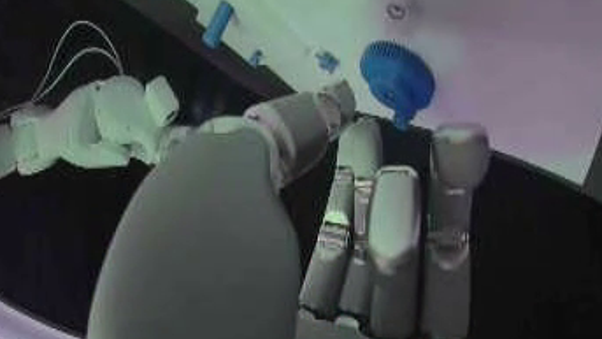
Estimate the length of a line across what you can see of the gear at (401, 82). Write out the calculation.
True size ≈ 5.6 cm
Opposite edges: (370, 43), (423, 109)
Size in the image = sqrt((423 - 370)^2 + (109 - 43)^2) = 85 px
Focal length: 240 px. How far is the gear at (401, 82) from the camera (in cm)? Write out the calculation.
Depth = focal length * true size / size in the image = 240 * 5.6 / 85 = 15.8 cm
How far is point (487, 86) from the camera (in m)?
0.11
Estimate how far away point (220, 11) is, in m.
0.20
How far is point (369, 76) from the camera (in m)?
0.17
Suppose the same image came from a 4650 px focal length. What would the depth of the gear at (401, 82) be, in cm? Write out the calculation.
Depth = focal length * true size / size in the image = 4650 * 5.6 / 85 = 306.4 cm
